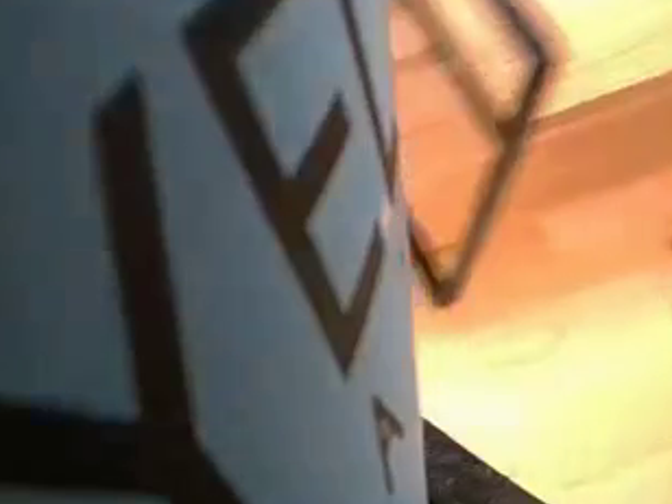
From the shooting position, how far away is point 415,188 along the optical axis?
1.293ft

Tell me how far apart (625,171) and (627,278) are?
64 mm

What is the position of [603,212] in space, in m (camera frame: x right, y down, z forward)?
(0.140, -0.020, 0.388)

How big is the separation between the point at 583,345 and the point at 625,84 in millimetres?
152

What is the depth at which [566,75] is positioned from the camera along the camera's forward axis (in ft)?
0.80

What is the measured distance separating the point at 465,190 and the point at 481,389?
11.1cm

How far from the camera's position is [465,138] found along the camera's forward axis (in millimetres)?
409

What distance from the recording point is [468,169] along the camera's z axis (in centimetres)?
39.9

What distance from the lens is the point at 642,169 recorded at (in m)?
0.40

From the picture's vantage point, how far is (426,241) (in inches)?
14.96

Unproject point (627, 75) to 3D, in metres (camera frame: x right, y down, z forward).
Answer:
(0.096, -0.058, 0.246)

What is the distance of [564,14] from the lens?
0.843ft

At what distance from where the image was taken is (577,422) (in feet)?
1.11

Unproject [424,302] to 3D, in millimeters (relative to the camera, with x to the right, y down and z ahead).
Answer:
(44, 26, 364)

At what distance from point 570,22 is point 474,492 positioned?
220 millimetres

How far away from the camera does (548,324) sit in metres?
0.36

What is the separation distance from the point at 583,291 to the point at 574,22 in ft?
0.51
